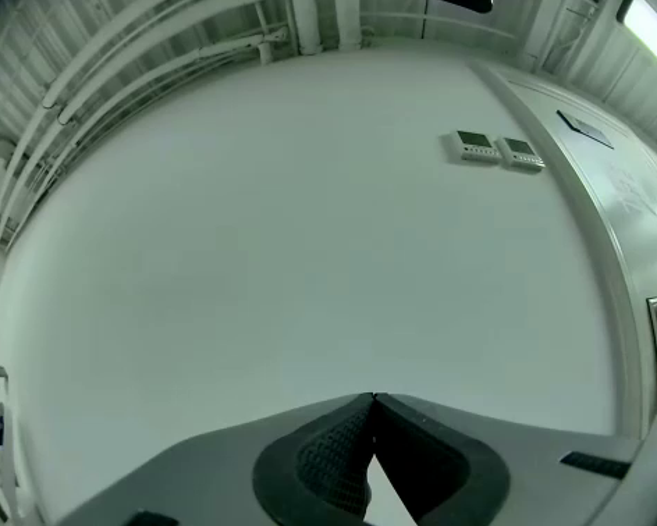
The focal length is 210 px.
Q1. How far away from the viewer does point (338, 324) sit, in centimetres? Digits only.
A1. 24.3

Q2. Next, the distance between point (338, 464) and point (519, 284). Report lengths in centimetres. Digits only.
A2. 31.1

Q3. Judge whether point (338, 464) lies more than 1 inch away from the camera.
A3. yes

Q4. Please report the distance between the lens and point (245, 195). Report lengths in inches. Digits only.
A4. 14.6

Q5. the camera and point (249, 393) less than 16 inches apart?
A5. yes

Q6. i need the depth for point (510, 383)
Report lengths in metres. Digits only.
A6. 0.168

